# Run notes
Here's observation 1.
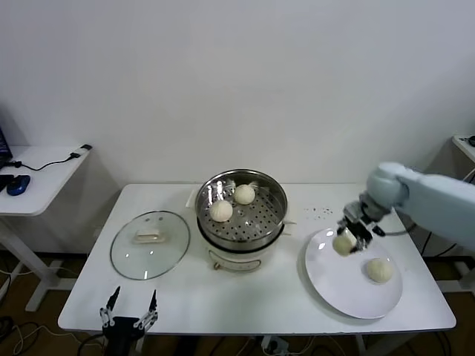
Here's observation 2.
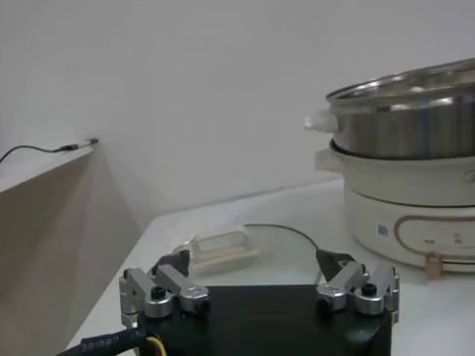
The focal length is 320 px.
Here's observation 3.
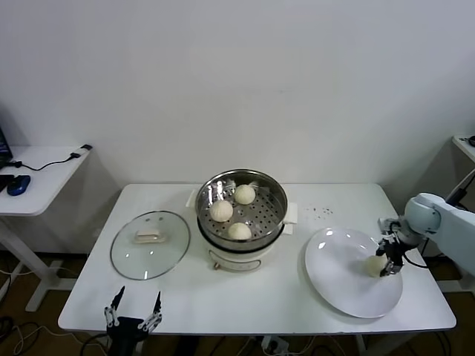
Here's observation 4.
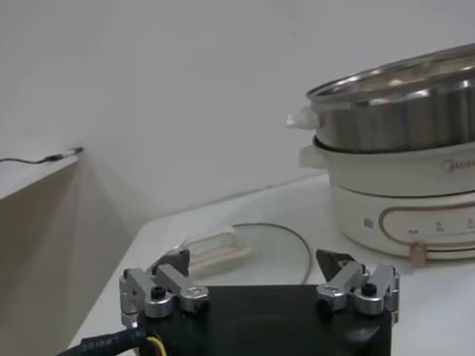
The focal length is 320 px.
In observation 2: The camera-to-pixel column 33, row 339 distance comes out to 37 inches.
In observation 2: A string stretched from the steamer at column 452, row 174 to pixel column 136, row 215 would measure 27 inches.
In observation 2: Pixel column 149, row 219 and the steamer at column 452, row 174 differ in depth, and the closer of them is the steamer at column 452, row 174.
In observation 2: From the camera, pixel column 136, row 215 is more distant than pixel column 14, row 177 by 11 inches.
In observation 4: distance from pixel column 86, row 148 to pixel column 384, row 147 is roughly 26 inches
